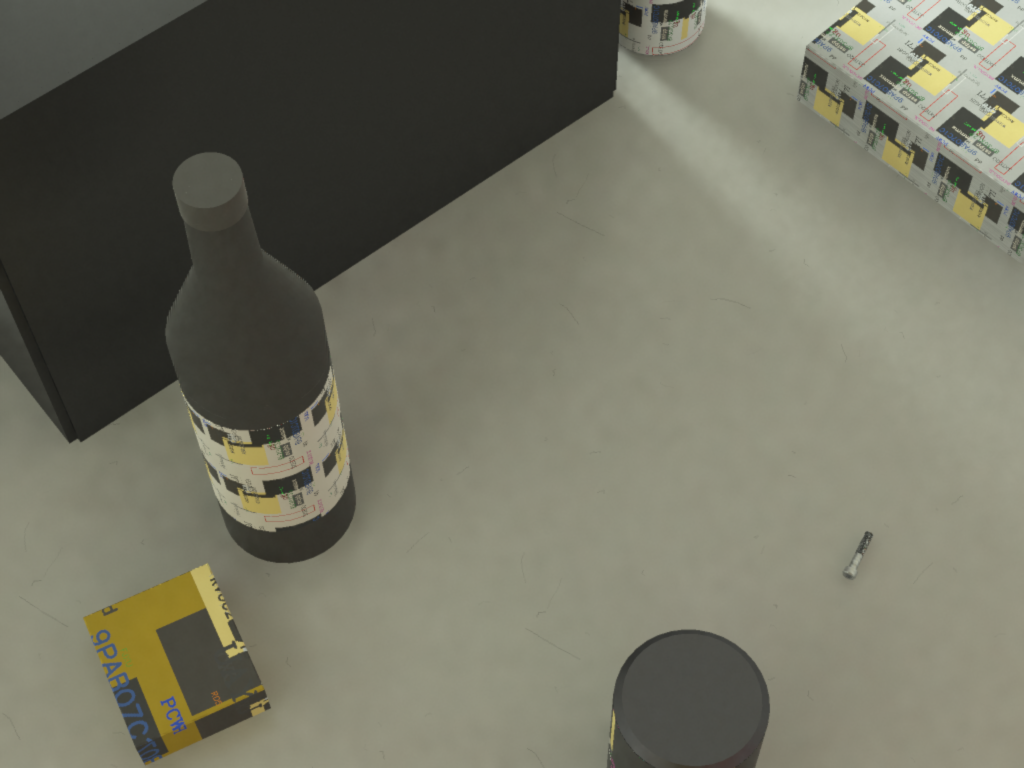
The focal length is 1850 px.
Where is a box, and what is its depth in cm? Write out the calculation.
Position in the image: (176, 664)
Edges: (143, 591), (208, 736)
Size in pixels = √((208 - 143)² + (736 - 591)²) = 159 px
True size ≈ 8.5 cm
Distance from the camera = focal length · true size / size in pixels = 1850 · 8.5 / 159 = 98.9 cm
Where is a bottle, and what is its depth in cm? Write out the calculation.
Position in the image: (257, 376)
Edges: (178, 380), (325, 334)
Size in pixels = √((325 - 178)² + (380 - 334)²) = 154 px
True size ≈ 7.4 cm
Distance from the camera = focal length · true size / size in pixels = 1850 · 7.4 / 154 = 88.9 cm
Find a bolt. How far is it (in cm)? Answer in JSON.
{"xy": [857, 557], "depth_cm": 102.2}
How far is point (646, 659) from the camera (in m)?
0.882
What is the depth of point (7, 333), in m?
1.016
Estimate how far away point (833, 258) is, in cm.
113.3
